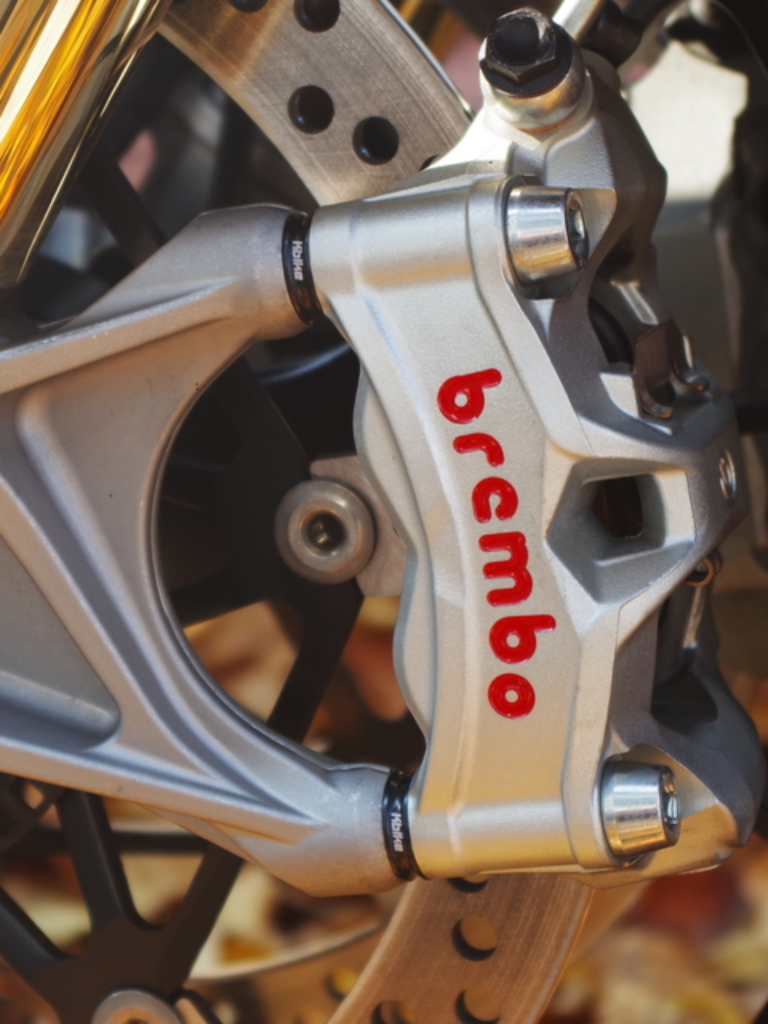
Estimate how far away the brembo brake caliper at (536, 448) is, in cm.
60.8
